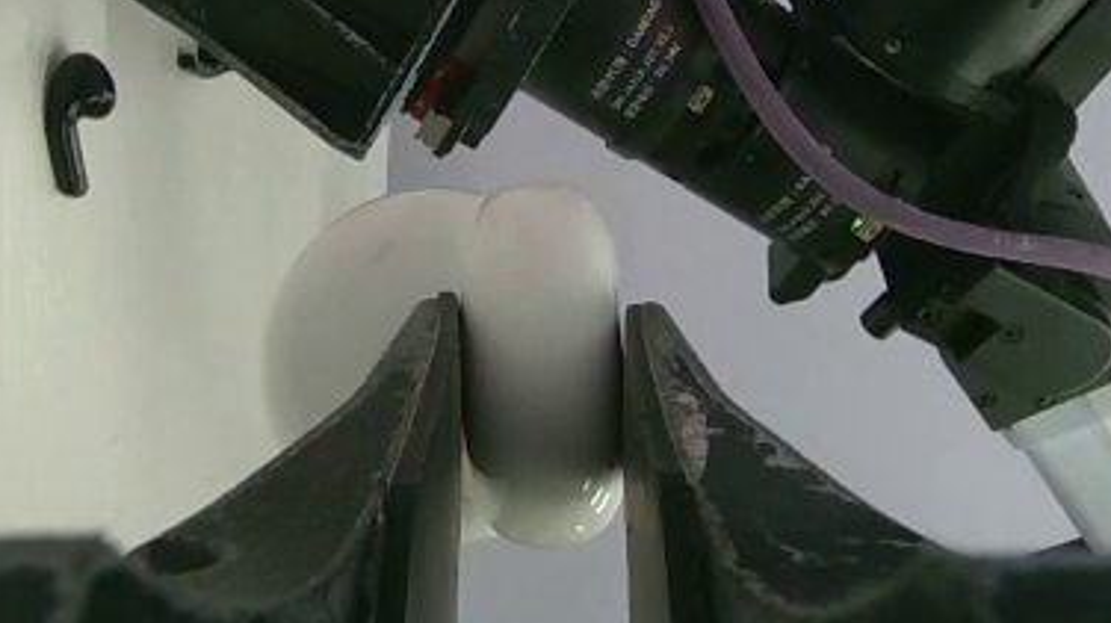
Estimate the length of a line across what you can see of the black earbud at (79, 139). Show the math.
Real size ≈ 3.2 cm
Edges: (79, 54), (79, 196)
Apparent size = 196 - 54 = 142 px
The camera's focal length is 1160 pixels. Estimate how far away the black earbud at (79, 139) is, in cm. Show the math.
Depth = focal length · real size / apparent size = 1160 · 3.2 / 142 = 26.1 cm
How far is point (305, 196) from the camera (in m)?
0.53
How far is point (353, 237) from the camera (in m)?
0.15
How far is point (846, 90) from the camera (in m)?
0.29
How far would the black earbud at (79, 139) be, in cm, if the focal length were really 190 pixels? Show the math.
Depth = focal length · real size / apparent size = 190 · 3.2 / 142 = 4.3 cm
